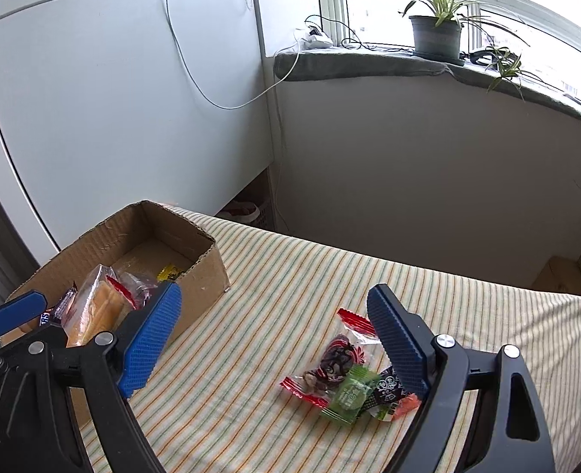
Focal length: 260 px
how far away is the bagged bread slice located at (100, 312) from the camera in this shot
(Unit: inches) 7.2 in
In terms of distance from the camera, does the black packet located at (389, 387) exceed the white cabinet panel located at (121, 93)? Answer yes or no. no
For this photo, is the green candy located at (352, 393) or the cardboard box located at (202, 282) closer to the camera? the green candy
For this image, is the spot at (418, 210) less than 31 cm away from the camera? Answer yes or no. no
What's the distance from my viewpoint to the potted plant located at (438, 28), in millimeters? 397 mm
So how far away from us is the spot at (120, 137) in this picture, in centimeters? 32.8 cm
